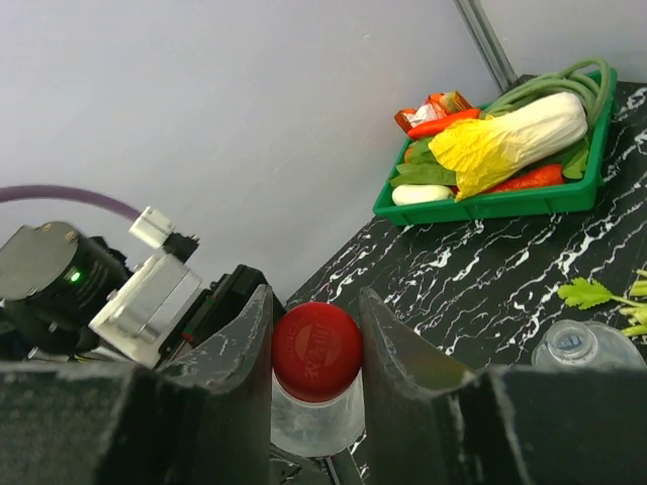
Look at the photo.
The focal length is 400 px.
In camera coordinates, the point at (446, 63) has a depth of 81.2 cm.
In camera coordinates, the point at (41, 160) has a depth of 66.9 cm.
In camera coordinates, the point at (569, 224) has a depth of 54.3 cm.
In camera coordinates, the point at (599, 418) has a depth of 3.2 cm.
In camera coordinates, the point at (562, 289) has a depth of 49.3 cm.
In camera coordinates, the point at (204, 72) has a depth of 68.9 cm.
